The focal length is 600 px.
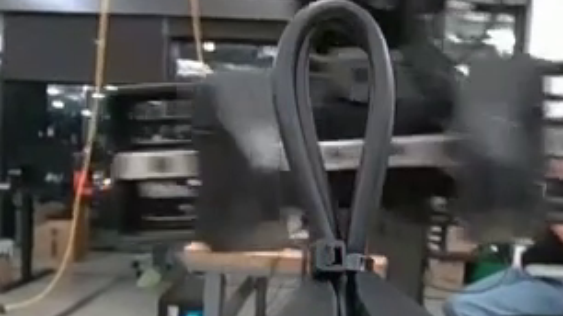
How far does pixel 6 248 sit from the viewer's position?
14.067ft

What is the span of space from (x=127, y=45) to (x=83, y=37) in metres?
0.351

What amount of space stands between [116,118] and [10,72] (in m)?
5.077

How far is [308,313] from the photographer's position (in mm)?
86

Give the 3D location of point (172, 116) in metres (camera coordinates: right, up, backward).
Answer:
(-0.039, 0.014, -0.212)

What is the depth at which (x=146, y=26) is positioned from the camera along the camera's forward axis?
4941 millimetres

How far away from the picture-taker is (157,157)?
0.207 m

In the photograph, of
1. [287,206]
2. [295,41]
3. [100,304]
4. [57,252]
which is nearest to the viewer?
[295,41]

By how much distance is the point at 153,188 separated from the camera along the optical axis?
211mm

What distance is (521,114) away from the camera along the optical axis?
177 millimetres

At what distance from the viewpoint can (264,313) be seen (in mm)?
2973

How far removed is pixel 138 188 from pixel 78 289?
176.23 inches

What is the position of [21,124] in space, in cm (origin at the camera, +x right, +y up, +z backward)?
(-193.6, 24.7, -445.4)

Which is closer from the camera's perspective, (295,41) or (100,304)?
(295,41)

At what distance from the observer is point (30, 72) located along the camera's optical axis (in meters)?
4.788

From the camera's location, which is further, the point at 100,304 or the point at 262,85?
the point at 100,304

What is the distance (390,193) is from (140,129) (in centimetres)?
9.1
